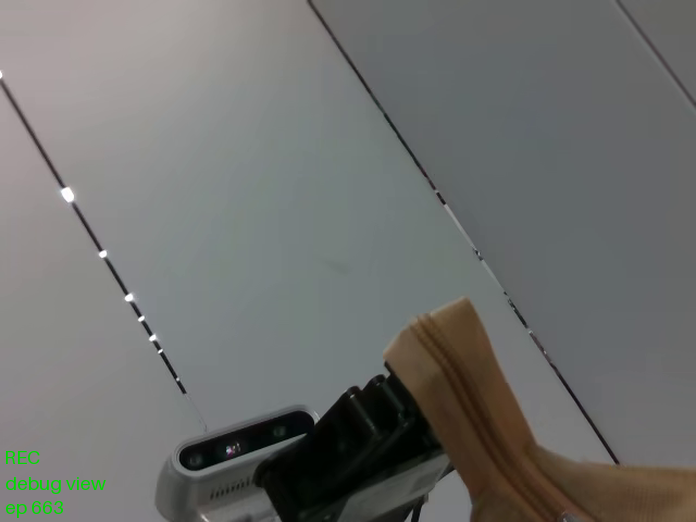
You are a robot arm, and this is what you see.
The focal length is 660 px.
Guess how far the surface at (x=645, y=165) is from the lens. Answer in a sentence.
The distance from the camera to the surface at (x=645, y=165) is 574mm.
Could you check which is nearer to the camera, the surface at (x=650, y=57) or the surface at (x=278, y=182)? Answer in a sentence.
Depth-wise, of the surface at (x=650, y=57) and the surface at (x=278, y=182), the nearer is the surface at (x=650, y=57).
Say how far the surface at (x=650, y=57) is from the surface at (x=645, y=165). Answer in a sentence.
The surface at (x=645, y=165) lies at a distance from the surface at (x=650, y=57) of about 100mm.
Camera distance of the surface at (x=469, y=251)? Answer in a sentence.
Relative to the camera, the surface at (x=469, y=251) sits at a depth of 851mm.
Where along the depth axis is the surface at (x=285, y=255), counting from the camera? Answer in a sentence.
From where the picture was taken, the surface at (x=285, y=255) is about 812mm away.
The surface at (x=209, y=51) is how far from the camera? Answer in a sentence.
In camera coordinates, the surface at (x=209, y=51) has a depth of 837mm.
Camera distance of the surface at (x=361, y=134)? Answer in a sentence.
In camera coordinates, the surface at (x=361, y=134) has a depth of 852mm.
